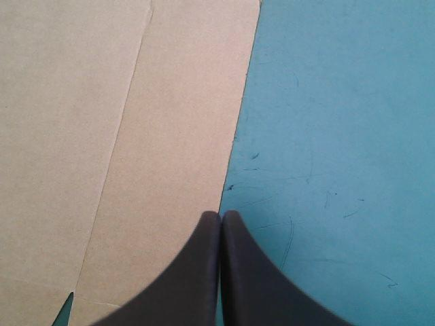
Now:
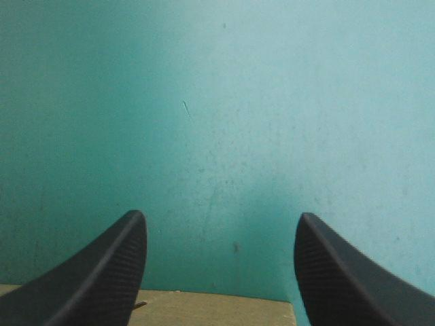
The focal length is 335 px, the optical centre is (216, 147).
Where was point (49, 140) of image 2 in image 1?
out of view
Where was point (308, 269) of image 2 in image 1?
on the gripper
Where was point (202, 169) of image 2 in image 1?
out of view
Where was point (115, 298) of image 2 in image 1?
on the gripper
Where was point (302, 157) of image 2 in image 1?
out of view
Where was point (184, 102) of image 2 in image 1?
out of view
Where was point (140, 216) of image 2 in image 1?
on the gripper
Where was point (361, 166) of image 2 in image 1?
out of view
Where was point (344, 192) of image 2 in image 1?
out of view
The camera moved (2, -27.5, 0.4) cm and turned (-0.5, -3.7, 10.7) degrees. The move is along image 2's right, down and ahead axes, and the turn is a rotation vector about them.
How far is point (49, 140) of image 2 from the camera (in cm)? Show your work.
In image 1: out of view, so can't triangulate
Depth ≈ 34.5 cm
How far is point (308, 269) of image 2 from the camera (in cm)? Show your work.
In image 1: it moves with the camera, so can't triangulate
Depth ≈ 10.6 cm
